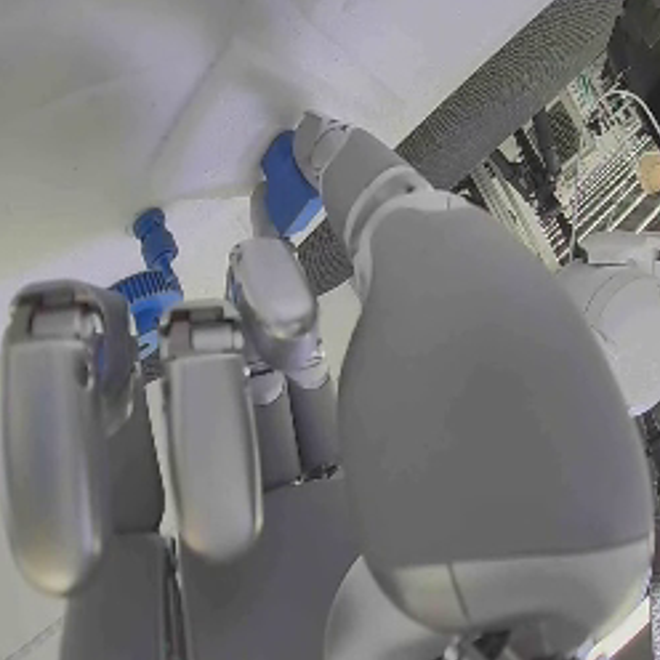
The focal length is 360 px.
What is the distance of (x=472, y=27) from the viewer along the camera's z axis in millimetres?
138

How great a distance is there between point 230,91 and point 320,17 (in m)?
0.034

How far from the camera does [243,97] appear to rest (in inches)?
4.15

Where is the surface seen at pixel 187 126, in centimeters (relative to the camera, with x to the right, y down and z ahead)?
(-4.6, -5.0, 10.2)

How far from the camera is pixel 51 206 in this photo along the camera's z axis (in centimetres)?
8.9

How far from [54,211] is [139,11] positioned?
60mm

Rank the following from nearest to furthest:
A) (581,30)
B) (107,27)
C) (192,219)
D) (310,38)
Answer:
1. (107,27)
2. (310,38)
3. (192,219)
4. (581,30)

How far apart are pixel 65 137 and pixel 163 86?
29mm

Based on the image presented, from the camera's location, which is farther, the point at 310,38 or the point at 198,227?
the point at 198,227

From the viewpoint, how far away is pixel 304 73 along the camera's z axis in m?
0.111

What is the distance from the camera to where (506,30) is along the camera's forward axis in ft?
0.516

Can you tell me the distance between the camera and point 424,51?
5.36 inches

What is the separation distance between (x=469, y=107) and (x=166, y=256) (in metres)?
0.266

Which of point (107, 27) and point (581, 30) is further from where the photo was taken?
point (581, 30)

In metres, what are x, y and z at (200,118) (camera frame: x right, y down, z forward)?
(-0.042, -0.052, 0.102)

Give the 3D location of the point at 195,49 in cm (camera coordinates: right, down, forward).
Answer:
(-3.7, -5.7, 7.9)

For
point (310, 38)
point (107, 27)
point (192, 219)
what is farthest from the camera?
point (192, 219)

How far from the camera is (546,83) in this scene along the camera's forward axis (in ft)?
1.131

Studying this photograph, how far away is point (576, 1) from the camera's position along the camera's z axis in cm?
19.0

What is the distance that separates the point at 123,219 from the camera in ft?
0.395

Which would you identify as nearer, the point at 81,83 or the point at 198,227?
the point at 81,83

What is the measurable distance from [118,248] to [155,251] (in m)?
0.020

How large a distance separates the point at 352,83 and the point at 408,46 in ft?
0.089
